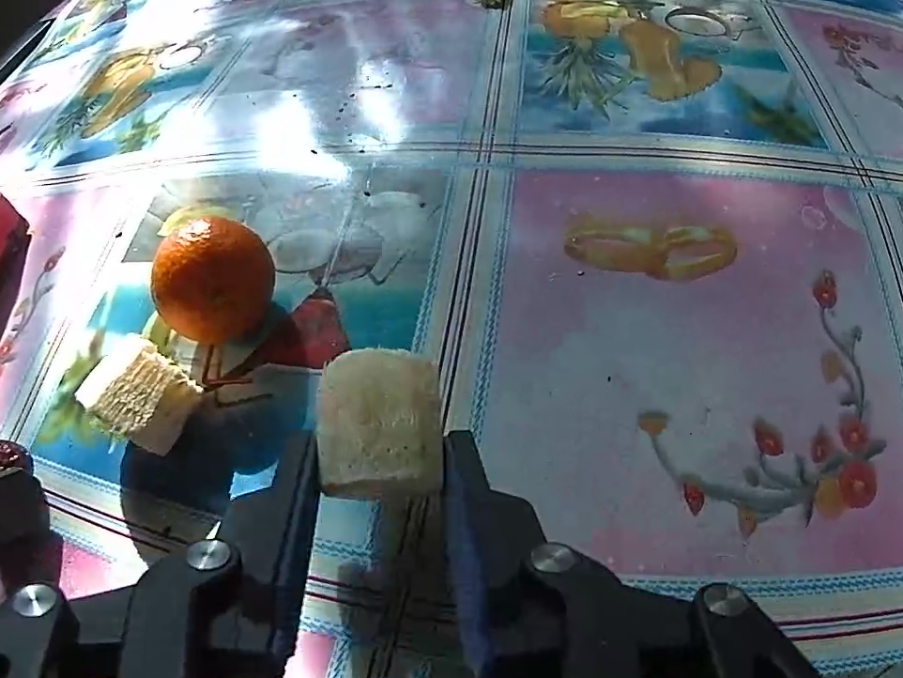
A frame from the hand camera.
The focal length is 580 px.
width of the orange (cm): 4
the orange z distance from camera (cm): 15
